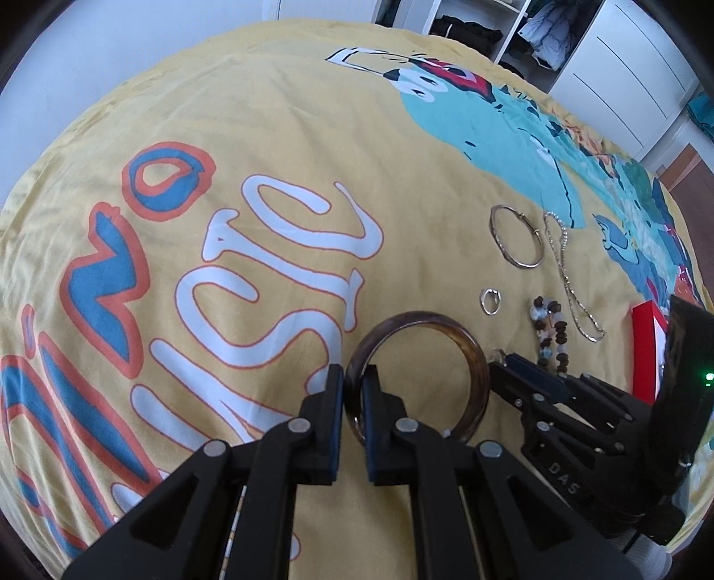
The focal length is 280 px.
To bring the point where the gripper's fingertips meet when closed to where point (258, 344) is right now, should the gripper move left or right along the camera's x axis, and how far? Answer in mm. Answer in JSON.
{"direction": "left", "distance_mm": 49}

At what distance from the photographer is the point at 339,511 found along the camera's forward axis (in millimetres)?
107

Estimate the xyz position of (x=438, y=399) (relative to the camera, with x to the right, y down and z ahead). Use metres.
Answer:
(0.053, 0.061, 0.157)

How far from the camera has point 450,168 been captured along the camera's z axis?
0.240 m

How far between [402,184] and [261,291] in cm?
14.7

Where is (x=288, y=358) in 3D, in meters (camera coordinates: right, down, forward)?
(-0.033, 0.030, 0.136)

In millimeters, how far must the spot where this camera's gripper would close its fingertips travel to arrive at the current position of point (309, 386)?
23

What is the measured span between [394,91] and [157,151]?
303 millimetres

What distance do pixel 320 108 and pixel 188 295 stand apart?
8.93 inches

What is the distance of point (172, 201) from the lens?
0.161m

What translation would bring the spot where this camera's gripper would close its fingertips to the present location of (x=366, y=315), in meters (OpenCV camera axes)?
(0.008, -0.026, 0.035)

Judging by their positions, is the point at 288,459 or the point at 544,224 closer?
the point at 288,459

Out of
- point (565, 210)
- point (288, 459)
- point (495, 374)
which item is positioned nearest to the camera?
point (288, 459)

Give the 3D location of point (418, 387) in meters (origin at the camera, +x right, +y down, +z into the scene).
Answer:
(0.040, 0.053, 0.158)

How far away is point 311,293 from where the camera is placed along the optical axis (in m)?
0.155

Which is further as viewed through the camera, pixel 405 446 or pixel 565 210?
pixel 565 210

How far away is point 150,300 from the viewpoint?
0.132 m

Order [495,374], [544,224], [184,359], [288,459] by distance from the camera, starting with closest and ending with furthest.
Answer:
[288,459]
[184,359]
[495,374]
[544,224]

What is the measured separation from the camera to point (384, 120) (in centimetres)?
24.9

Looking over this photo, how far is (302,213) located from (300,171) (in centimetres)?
4.2

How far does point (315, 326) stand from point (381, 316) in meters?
0.044

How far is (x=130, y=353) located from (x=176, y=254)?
6.9 centimetres

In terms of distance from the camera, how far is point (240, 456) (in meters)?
0.067

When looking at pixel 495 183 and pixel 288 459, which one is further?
pixel 495 183

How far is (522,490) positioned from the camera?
0.048m

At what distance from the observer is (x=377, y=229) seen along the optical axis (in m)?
0.190

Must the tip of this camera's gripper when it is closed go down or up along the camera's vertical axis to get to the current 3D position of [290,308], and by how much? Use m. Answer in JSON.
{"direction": "up", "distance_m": 0.031}
